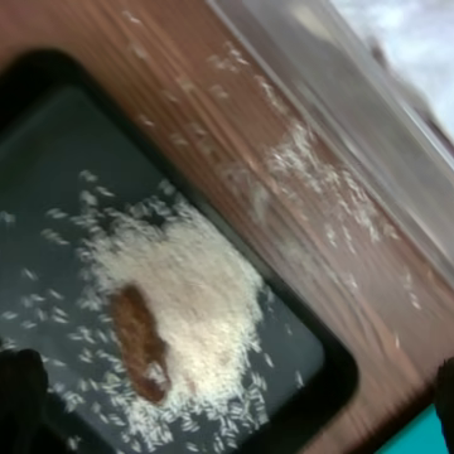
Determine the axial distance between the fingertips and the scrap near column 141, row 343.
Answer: 13.2 cm along the approach axis.
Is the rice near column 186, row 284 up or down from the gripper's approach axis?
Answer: In the end effector's frame, the vertical direction toward the rice near column 186, row 284 is down.
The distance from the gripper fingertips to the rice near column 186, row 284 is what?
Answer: Around 17.3 cm to the rice near column 186, row 284.
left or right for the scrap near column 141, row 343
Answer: Easy: left.
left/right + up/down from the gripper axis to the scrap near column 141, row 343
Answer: You'd move 6.5 cm to the left and 10.9 cm down.
